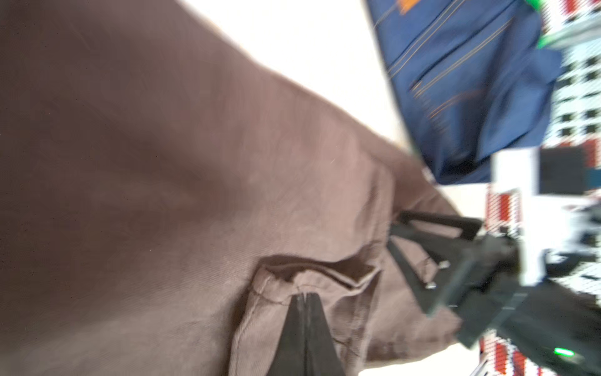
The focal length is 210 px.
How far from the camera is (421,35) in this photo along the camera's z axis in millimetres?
251

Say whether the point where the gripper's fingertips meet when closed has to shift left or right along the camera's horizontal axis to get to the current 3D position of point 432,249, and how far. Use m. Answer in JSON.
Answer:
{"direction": "right", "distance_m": 0.106}

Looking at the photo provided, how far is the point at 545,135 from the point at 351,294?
1.033ft

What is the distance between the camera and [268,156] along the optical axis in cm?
13.7

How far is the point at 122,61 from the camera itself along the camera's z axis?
3.78 inches

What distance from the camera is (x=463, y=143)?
282 millimetres

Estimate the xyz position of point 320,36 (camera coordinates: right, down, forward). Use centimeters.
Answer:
(1.6, -13.6, 20.5)

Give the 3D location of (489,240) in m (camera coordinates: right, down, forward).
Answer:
(0.157, 0.043, 0.179)

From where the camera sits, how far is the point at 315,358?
6.0 centimetres

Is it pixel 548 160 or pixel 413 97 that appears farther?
pixel 413 97

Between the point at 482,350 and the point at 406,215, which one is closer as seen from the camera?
the point at 406,215

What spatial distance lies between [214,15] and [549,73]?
375mm

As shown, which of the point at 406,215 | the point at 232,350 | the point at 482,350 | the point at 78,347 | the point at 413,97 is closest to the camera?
the point at 78,347

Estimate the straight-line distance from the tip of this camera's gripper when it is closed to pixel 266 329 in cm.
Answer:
7.6

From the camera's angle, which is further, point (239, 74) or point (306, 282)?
point (306, 282)

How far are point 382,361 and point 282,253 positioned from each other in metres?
0.19

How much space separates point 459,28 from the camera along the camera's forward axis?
0.25 meters

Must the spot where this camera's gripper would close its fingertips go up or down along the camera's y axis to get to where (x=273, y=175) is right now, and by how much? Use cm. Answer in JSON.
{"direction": "up", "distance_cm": 5.7}

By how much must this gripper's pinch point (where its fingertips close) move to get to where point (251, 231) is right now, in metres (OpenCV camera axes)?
(-0.035, -0.023, 0.044)

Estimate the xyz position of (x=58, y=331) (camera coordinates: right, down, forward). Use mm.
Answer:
(-103, 57, 88)

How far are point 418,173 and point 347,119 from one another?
0.12 m

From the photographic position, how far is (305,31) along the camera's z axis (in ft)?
0.64

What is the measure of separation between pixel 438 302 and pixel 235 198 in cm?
17.4

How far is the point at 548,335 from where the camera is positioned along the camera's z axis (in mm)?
145

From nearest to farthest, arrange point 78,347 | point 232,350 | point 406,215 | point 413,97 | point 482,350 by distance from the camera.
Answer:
point 78,347, point 232,350, point 406,215, point 413,97, point 482,350

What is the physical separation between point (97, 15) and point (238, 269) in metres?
0.14

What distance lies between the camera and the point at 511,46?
0.23 meters
